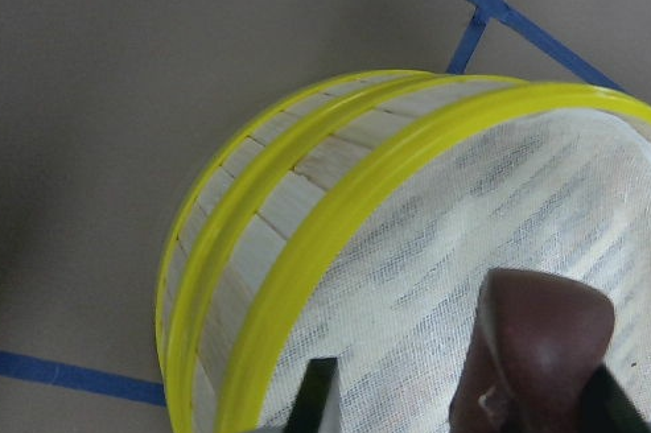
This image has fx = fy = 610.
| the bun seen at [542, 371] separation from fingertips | 30 mm |
